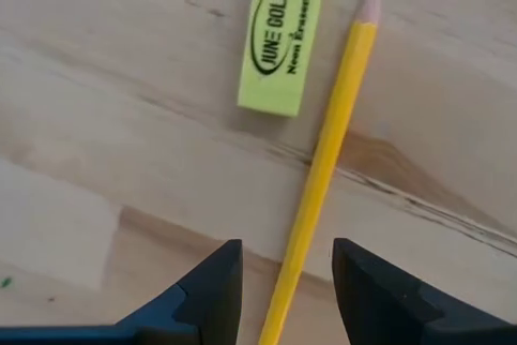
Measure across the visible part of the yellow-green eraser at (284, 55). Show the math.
Physical span ≈ 2.0 cm
Opposite edges: (244, 49), (309, 59)
Apparent span = √((309 - 244)² + (59 - 49)²) = 66 px
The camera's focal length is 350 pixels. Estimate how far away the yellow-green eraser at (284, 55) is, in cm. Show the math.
Depth = focal length × physical span / apparent span = 350 × 2.0 / 66 = 10.6 cm
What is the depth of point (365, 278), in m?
0.082
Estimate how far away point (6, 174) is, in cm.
12.4
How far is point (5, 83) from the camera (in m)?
0.113
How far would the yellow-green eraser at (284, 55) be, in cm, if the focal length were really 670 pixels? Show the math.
Depth = focal length × physical span / apparent span = 670 × 2.0 / 66 = 20.3 cm
